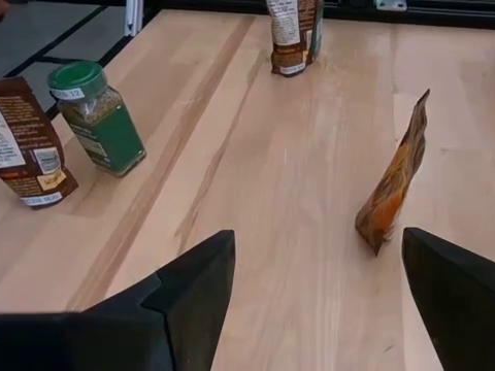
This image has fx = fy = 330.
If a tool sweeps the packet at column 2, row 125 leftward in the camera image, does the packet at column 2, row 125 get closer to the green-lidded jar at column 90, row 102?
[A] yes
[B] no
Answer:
B
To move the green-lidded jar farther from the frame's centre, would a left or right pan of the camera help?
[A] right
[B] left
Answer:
A
